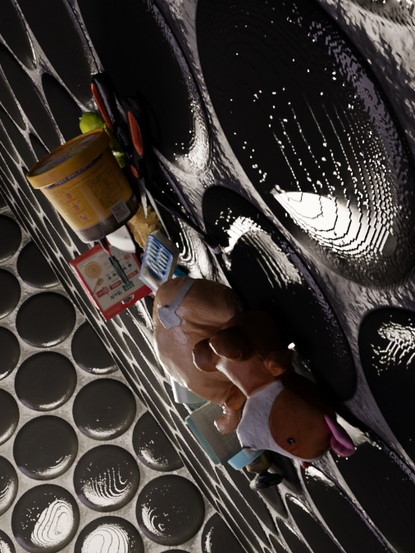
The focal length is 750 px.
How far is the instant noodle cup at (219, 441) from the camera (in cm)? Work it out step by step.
Edge pixels: (193, 410), (246, 466)
Physical size across the view ≈ 12.9 cm
Apparent size = sqrt((246 - 193)^2 + (466 - 410)^2) = 77 px
Distance from the camera = focal length * physical size / apparent size = 750 * 12.9 / 77 = 125.6 cm
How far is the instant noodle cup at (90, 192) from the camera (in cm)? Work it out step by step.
Edge pixels: (60, 145), (113, 232)
Physical size across the view ≈ 13.4 cm
Apparent size = sqrt((113 - 60)^2 + (232 - 145)^2) = 102 px
Distance from the camera = focal length * physical size / apparent size = 750 * 13.4 / 102 = 98.5 cm
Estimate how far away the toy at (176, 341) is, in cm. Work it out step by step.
Edge pixels: (216, 281), (222, 433)
Physical size across the view ≈ 20.2 cm
Apparent size = sqrt((222 - 216)^2 + (433 - 281)^2) = 152 px
Distance from the camera = focal length * physical size / apparent size = 750 * 20.2 / 152 = 99.7 cm
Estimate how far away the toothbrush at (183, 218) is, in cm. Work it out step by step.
Edge pixels: (141, 181), (222, 250)
Physical size across the view ≈ 13.4 cm
Apparent size = sqrt((222 - 141)^2 + (250 - 181)^2) = 106 px
Distance from the camera = focal length * physical size / apparent size = 750 * 13.4 / 106 = 94.8 cm
